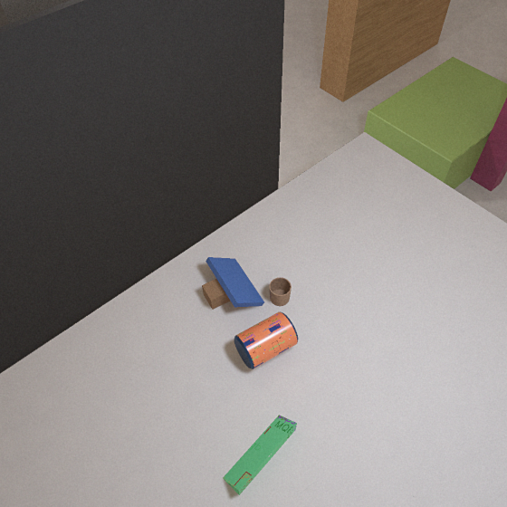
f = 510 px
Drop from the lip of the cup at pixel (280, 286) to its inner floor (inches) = 1.6
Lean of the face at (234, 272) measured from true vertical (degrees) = 52
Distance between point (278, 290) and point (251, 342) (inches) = 7.3
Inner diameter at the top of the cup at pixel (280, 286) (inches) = 1.7
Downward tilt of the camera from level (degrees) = 53
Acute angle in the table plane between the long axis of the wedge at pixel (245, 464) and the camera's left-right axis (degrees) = 47
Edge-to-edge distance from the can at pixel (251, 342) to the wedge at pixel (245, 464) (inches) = 3.8
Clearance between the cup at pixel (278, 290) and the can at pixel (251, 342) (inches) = 1.6
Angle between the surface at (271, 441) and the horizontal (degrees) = 42
